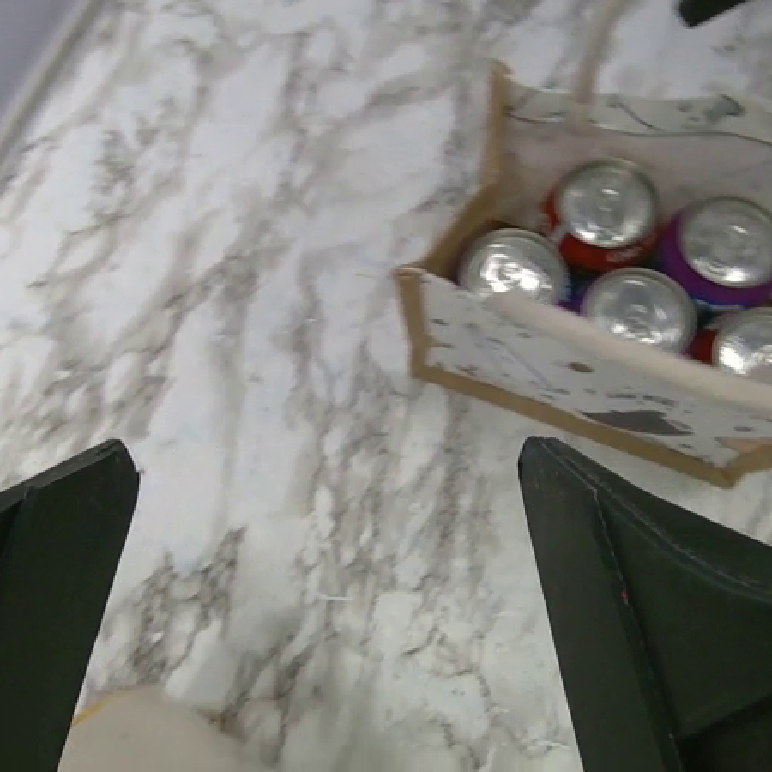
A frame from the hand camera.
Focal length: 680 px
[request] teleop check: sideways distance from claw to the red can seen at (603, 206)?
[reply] It comes to 140 mm right.
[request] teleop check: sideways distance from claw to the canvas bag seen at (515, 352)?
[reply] It comes to 90 mm right.
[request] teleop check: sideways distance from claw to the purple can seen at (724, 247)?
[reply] It comes to 198 mm right.
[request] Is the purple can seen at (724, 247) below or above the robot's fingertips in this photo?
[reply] In the photo, the purple can seen at (724, 247) is above the robot's fingertips.
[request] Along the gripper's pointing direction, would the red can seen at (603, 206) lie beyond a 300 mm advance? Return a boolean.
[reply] False
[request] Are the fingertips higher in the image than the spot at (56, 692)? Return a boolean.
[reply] True.
